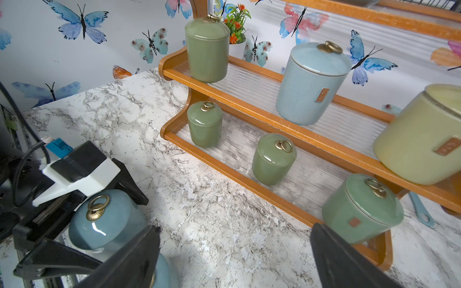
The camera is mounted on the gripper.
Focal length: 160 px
Q1. Relative to the gripper, how far over to the left or right is the green canister at 274,157 in cm? Just the number. Positive means right.
A1. +7.3

Q2. Quick one: fingertip distance to the yellow canister at 416,147 in cm? Just the number.
A2. 23.1

Q3. You're looking through the wrist camera. How would you move to aim straight at the blue canister at 319,66 in cm? Just the number. Positive means right and down.
A3. [+10.5, -7.8]

Q4. What is the depth gap between the gripper fingertips and the blue canister at 319,66, along the approach direction only in cm? Just the number.
A4. 15.3

Q5. how far ahead along the gripper direction is the green canister at 274,157
(Unit: cm) Just the number.
A5. 18.2

